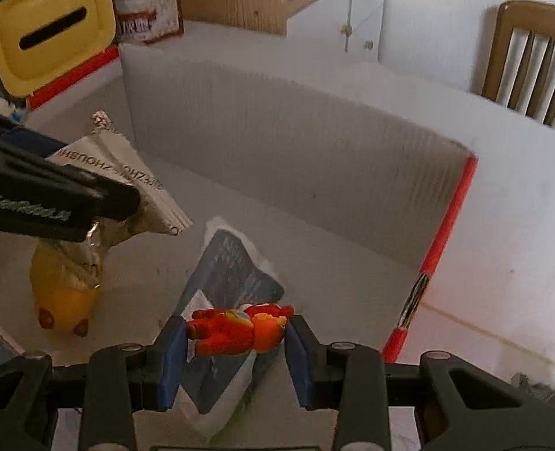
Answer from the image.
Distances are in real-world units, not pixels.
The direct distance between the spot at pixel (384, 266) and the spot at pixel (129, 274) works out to 178 mm.
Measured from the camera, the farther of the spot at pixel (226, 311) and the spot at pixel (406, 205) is the spot at pixel (406, 205).
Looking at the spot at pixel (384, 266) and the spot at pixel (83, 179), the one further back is the spot at pixel (384, 266).
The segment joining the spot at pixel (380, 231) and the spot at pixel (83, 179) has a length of 197 mm.
